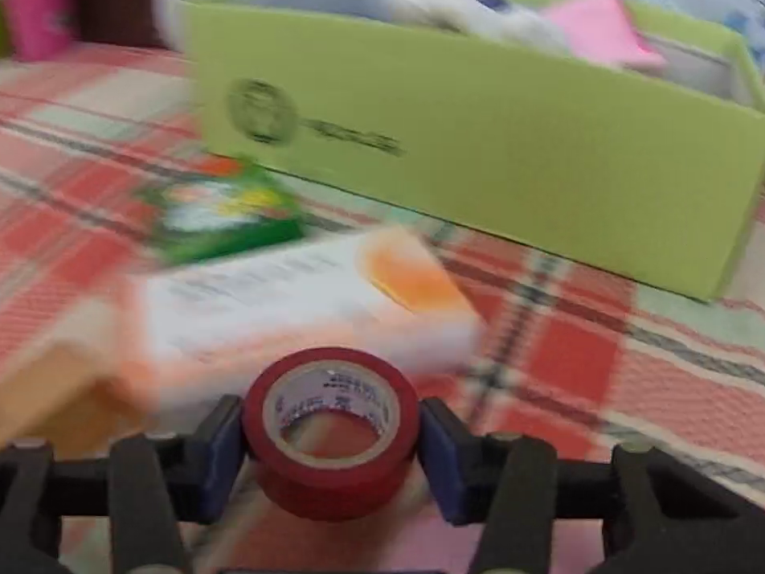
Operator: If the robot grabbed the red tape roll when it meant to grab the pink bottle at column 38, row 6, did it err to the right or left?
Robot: right
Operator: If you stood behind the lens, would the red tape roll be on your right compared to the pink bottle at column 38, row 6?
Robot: yes
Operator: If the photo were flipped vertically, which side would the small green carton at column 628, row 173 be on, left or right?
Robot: right
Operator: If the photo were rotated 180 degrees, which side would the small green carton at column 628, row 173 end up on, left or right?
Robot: left
